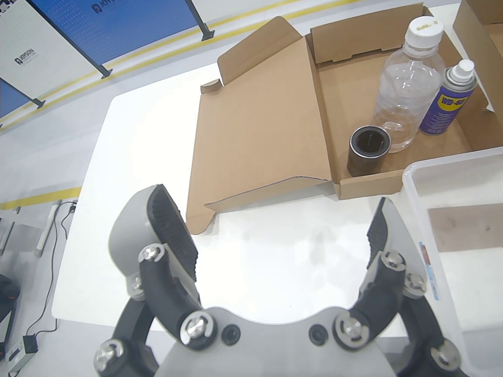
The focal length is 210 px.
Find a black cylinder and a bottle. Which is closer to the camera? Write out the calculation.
Black cylinder: at (370, 142), depth ~ 28.4 cm
Bottle: at (411, 78), depth ~ 20.7 cm
Compare the depths: 20.7 < 28.4
Closer: bottle
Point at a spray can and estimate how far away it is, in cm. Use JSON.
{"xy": [459, 82], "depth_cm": 23.3}
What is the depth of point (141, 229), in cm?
9.1
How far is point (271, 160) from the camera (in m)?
0.33
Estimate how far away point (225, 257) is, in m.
0.34
